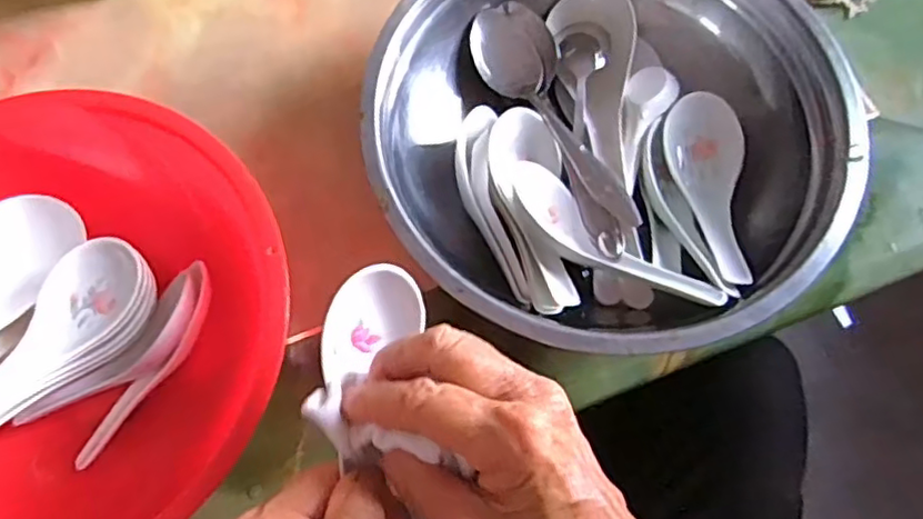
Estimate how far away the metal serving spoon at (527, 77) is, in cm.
40.8
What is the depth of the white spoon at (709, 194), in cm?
38.9
